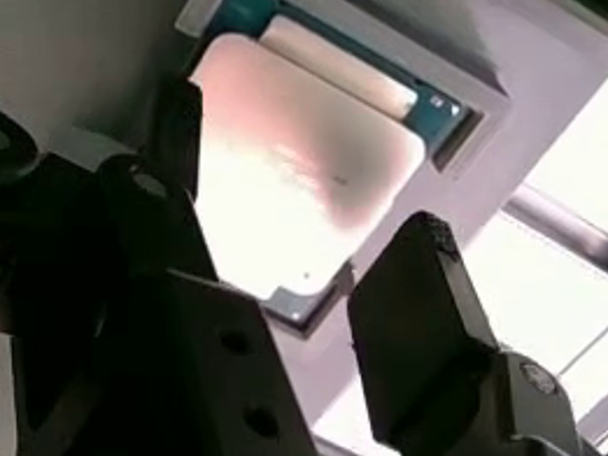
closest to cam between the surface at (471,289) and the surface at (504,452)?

The surface at (504,452).

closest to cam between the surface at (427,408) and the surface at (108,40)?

The surface at (427,408).

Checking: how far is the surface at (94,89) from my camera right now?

16.8cm.

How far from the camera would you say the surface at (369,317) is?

15.7cm.

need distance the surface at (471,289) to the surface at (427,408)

2.1cm.

